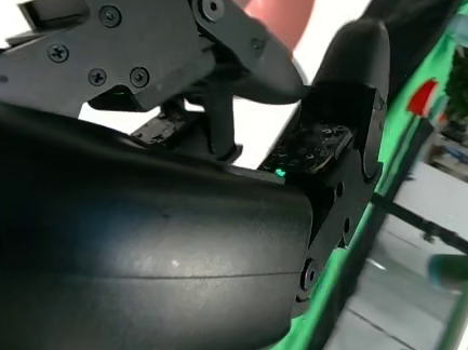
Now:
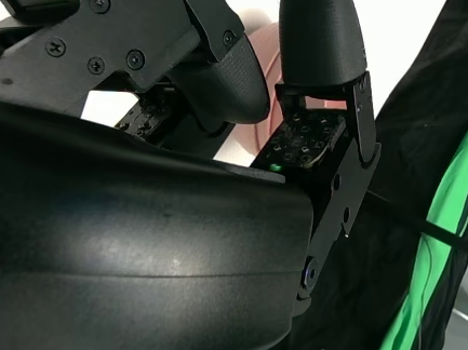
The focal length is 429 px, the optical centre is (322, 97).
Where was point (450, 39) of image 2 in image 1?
[387, 10]
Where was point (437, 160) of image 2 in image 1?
hidden
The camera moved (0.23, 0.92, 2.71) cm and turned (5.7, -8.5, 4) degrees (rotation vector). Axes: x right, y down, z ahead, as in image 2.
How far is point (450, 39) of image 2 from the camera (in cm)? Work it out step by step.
Match in image 1: (387, 10)
Lens distortion: small
Corrected for the turn = (387, 10) rotated by (-5.7, 8.5, -4) degrees = (448, 45)
Shift in y = 45 − 39 = 6 px, too small to triangulate
Depth by eye ≈ 95.9 cm
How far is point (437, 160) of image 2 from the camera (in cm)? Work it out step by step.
Match in image 1: hidden, so can't triangulate
Depth by eye ≈ 85.6 cm
